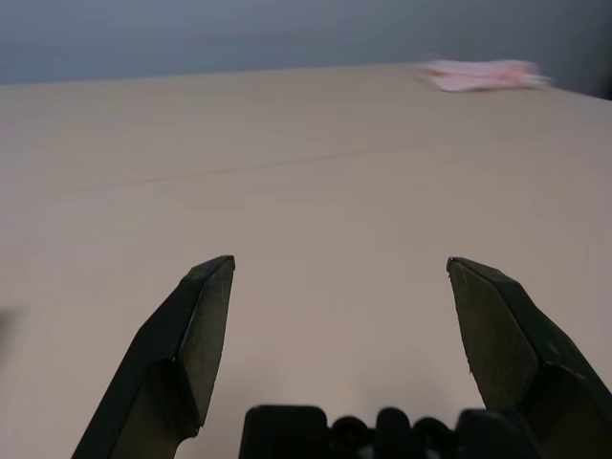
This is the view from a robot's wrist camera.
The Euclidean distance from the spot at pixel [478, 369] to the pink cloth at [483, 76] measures 0.877 metres.
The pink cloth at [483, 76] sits 0.809 metres from the camera.
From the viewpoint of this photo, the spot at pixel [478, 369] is 0.097 metres away.
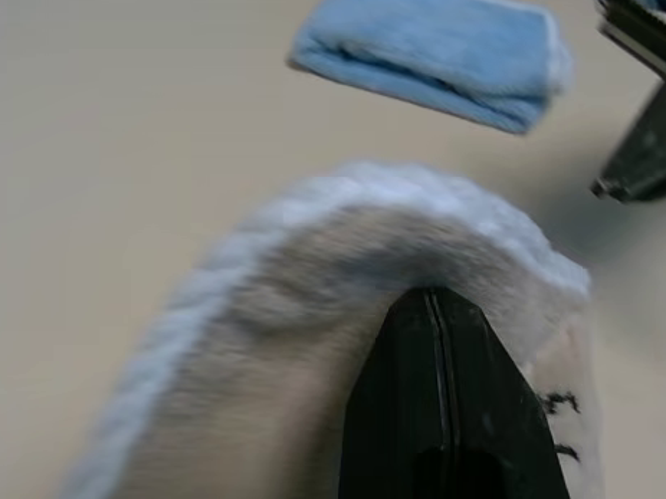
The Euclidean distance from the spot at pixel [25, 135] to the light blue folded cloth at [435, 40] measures 0.226 metres.
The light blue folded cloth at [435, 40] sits 0.336 metres from the camera.
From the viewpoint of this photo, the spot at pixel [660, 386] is 0.207 metres away.
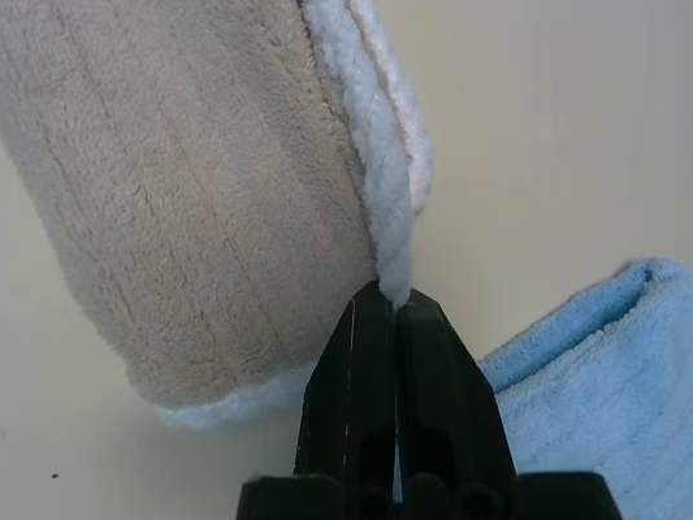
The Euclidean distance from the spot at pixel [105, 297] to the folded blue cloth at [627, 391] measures 0.163 metres.
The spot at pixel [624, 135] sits 0.208 metres from the camera.
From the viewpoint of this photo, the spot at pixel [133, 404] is 0.134 metres away.
